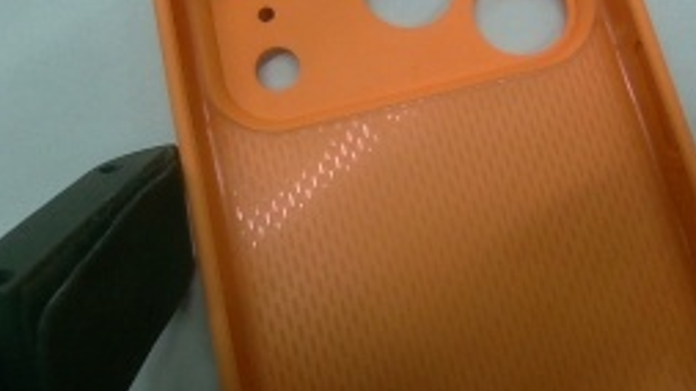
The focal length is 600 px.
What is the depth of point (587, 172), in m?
0.097
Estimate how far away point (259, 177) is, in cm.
9.6
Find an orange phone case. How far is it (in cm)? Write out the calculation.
Location: (463, 202)
Endpoints: (194, 213), (684, 121)
Apparent size = sqrt((684 - 194)^2 + (213 - 121)^2) = 499 px
True size ≈ 7.4 cm
Distance = focal length * true size / apparent size = 600 * 7.4 / 499 = 8.9 cm
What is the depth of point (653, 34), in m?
0.095
